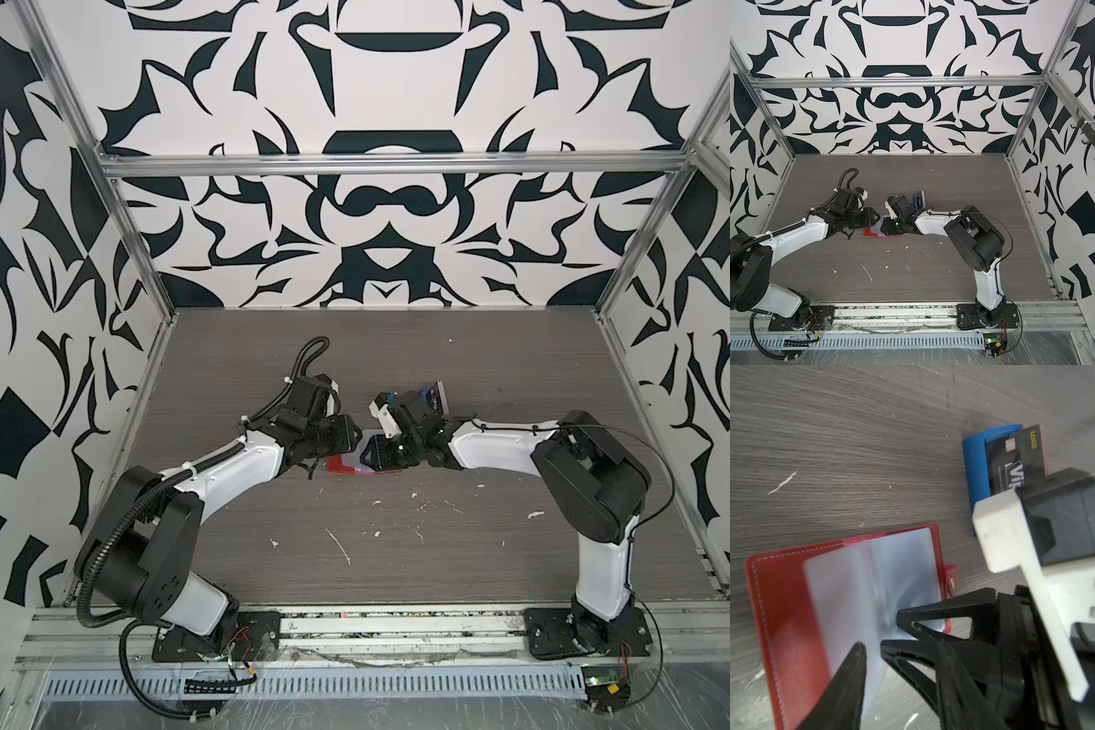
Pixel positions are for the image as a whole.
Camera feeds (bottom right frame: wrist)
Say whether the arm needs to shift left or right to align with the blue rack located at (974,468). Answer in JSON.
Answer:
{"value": "right"}
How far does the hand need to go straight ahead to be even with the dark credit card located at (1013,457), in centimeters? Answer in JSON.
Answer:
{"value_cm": 16.2}
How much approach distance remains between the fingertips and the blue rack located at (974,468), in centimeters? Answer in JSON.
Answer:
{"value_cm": 17.1}
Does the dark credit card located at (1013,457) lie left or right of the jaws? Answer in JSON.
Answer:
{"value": "right"}
